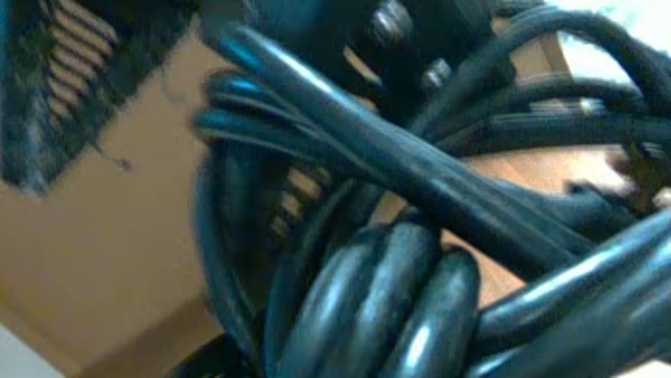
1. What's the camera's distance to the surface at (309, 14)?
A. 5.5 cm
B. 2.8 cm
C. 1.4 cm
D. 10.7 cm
D
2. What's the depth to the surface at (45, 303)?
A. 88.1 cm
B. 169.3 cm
A
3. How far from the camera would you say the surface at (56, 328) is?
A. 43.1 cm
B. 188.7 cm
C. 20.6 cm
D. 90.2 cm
D
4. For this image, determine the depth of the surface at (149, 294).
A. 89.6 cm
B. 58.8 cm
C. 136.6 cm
A
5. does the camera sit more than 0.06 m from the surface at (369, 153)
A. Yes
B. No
A
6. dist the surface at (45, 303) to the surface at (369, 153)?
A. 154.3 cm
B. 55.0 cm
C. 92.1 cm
C
